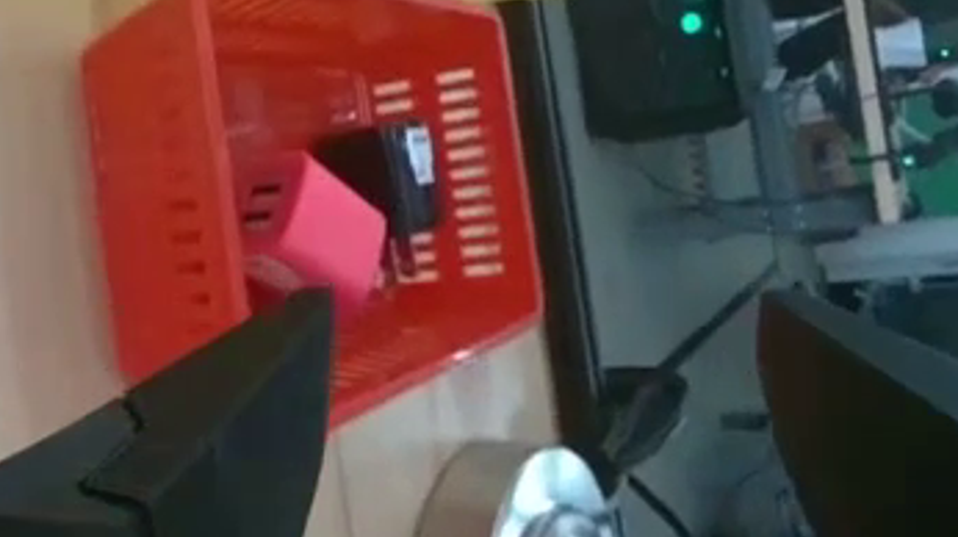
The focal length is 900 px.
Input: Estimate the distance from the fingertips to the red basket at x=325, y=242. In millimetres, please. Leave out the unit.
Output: 153
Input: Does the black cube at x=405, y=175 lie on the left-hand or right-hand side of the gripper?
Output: left
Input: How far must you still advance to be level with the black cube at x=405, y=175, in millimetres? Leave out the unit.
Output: 183
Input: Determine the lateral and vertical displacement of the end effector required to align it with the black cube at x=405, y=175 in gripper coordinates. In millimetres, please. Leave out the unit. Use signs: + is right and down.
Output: (-31, 53)
